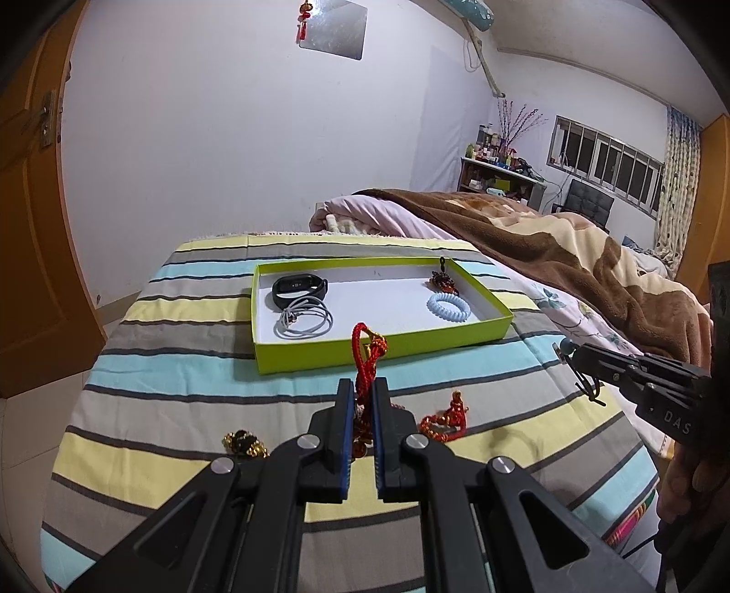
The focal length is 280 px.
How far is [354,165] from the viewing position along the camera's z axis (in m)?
1.478

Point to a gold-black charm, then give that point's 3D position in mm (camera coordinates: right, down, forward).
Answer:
(244,443), at (-79, 89, 166)

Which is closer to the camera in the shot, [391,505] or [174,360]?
[391,505]

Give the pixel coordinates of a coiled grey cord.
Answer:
(304, 322)

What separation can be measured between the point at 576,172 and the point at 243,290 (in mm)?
2793

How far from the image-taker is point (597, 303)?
21.57 inches

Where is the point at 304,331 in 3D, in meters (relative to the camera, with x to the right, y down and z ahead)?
(-0.056, 0.018, 0.274)

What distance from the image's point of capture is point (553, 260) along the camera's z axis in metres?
0.666

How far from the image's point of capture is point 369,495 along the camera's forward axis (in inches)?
6.14

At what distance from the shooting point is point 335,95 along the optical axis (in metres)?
1.133

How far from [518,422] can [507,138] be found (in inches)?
112.22

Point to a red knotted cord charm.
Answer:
[367,361]

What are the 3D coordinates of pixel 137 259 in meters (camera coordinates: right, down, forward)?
(-0.990, -0.240, 0.938)

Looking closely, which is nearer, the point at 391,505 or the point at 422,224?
the point at 391,505

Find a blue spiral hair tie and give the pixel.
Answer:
(448,308)

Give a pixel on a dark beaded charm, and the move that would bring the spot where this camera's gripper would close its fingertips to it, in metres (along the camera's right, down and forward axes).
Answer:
(443, 281), offset (0.114, -0.079, 0.244)

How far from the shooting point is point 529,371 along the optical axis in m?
0.267

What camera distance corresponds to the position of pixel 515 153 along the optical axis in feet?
6.725

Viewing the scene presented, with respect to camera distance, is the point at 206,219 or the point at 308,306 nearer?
the point at 308,306

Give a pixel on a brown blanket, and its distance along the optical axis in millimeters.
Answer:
[570,256], 664 millimeters

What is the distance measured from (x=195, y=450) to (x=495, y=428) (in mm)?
239

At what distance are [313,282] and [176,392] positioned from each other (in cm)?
20.4

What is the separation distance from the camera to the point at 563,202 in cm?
190.9
